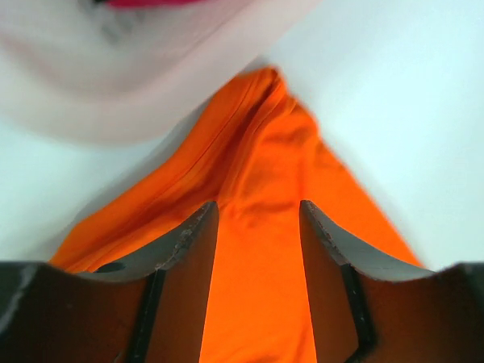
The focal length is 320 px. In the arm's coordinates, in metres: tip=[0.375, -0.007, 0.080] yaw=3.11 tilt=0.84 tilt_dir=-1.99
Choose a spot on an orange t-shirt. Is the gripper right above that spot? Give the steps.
Orange t-shirt: at (253, 155)
Going straight down, the gripper lands at: (227, 190)
Offset right in the picture ~ 0.018 m
Offset up in the picture ~ 0.021 m
Picture right, in the arm's axes = (cos(yaw), sin(yaw)) = (cos(3.11), sin(3.11)) = (-1.000, 0.032)
Picture up, in the arm's axes = (-sin(yaw), cos(yaw)) = (-0.032, -1.000)
Move = offset right * picture right + offset up * picture up = 0.018 * (-1.000, 0.032) + 0.021 * (-0.032, -1.000) = (-0.019, -0.020) m
Goal = tip + move = (0.375, -0.007) + (-0.019, -0.020) = (0.356, -0.027) m
Distance to move = sqrt((-0.019)**2 + (-0.020)**2) = 0.028 m
Lined up (within 0.02 m)? 0.028 >= 0.02, so no
